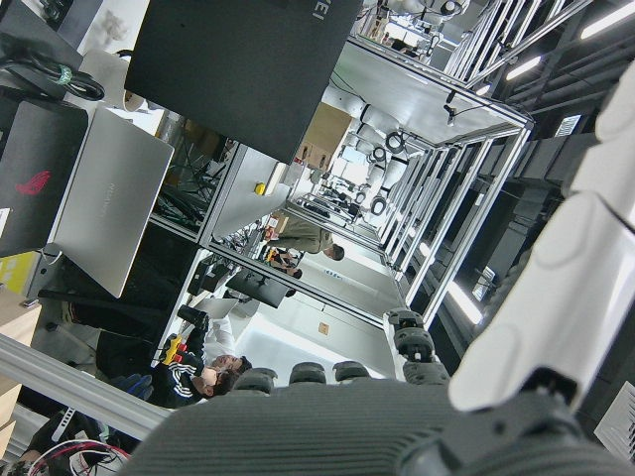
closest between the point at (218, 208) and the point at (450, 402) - the point at (450, 402)
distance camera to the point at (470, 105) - 2.20 m
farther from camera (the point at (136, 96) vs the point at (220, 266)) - the point at (220, 266)
